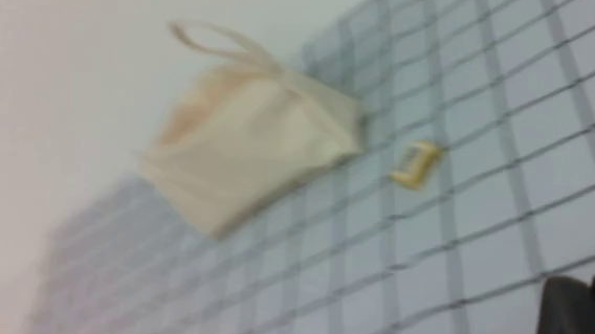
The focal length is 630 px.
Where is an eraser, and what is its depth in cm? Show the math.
Pixel: (417, 162)
Endpoints: (402, 185), (432, 141)
Size in the image = sqrt((432 - 402)^2 + (185 - 141)^2) = 53 px
Real size ≈ 3.8 cm
Distance = focal length * real size / size in the image = 630 * 3.8 / 53 = 45.2 cm
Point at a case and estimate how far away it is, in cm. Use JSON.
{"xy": [250, 150], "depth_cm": 48.7}
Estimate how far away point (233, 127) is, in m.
0.472
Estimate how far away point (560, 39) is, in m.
0.417
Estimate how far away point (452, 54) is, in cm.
48.7
